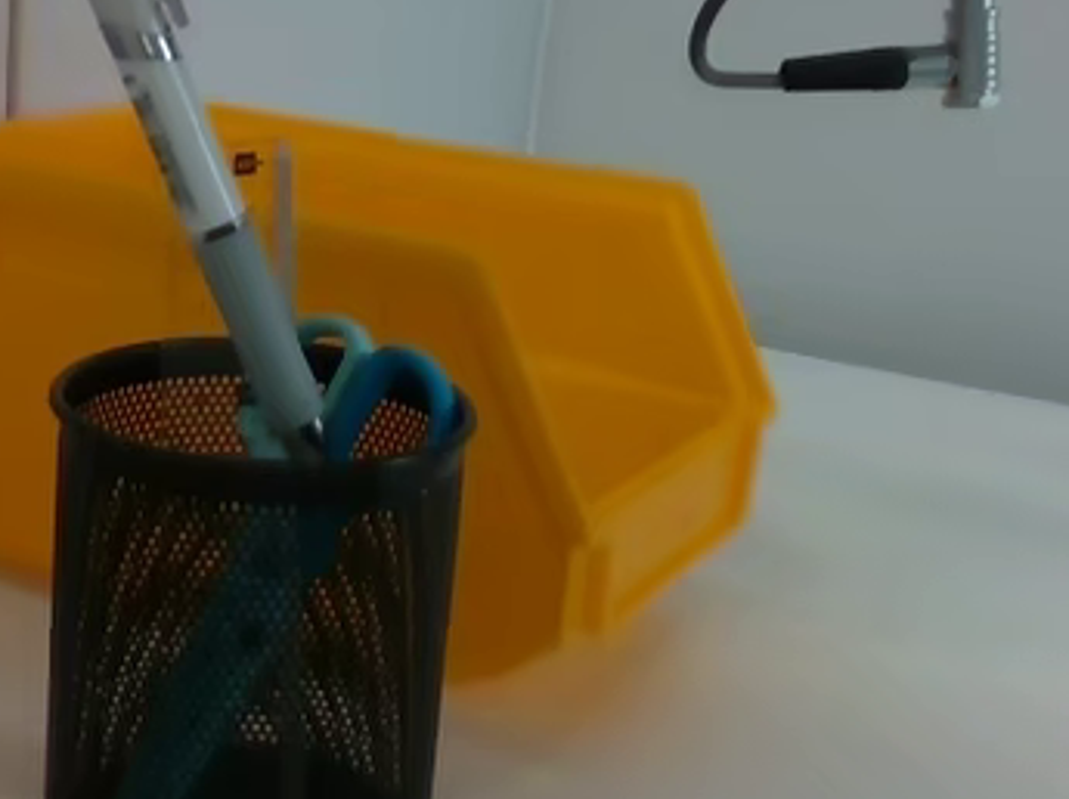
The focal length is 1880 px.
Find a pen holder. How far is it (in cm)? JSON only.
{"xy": [249, 605], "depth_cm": 34.0}
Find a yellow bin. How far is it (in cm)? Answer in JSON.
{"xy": [565, 289], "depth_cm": 56.1}
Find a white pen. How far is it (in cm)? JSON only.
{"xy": [137, 32], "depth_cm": 33.2}
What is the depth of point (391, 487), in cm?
33.8
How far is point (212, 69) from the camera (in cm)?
65.8
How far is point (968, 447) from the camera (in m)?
0.74
